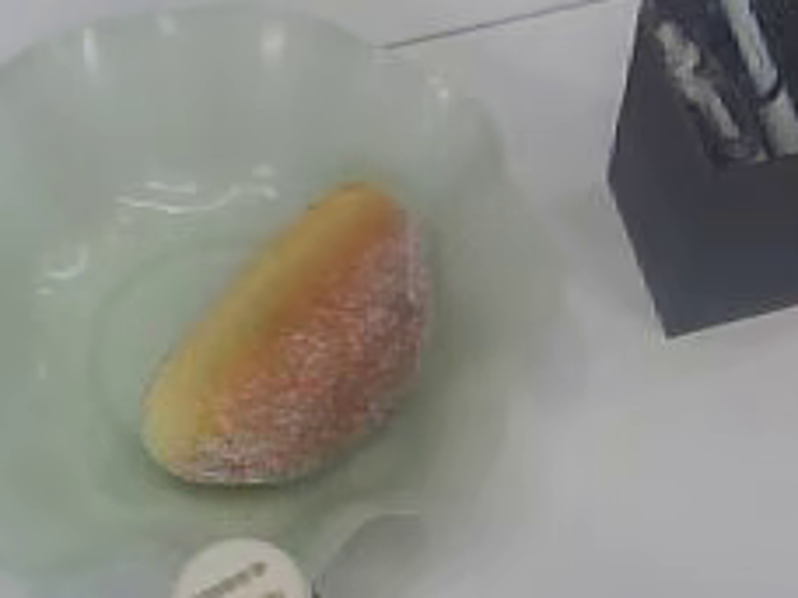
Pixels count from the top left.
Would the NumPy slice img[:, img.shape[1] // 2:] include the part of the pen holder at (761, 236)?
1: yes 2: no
1
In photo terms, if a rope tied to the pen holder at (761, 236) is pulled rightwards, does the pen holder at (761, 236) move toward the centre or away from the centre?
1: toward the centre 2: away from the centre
2
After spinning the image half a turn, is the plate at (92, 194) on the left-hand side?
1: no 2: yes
1
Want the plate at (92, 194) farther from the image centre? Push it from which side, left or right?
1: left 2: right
2
